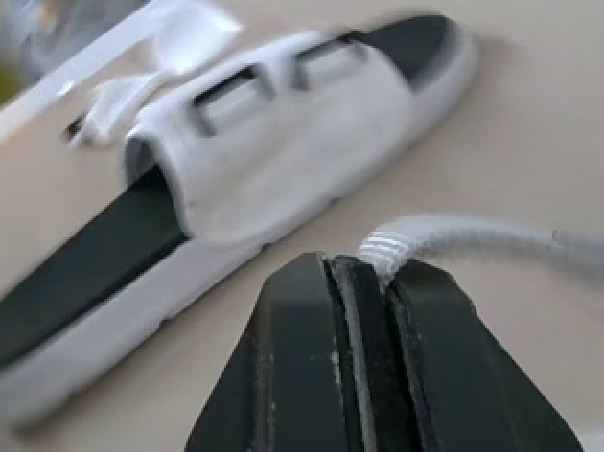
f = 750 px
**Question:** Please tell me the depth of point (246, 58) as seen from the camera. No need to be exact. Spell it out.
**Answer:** twenty-nine centimetres

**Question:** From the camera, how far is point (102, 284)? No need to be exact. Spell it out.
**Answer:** thirty centimetres

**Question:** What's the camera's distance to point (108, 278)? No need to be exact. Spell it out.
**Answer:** thirty centimetres

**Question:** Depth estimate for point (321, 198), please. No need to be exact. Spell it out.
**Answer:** thirty-one centimetres

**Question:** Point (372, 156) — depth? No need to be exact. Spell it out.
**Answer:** thirty-one centimetres

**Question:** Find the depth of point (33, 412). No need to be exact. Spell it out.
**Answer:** twenty-nine centimetres

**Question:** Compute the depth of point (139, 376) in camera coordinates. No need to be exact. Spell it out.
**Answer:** twenty-nine centimetres

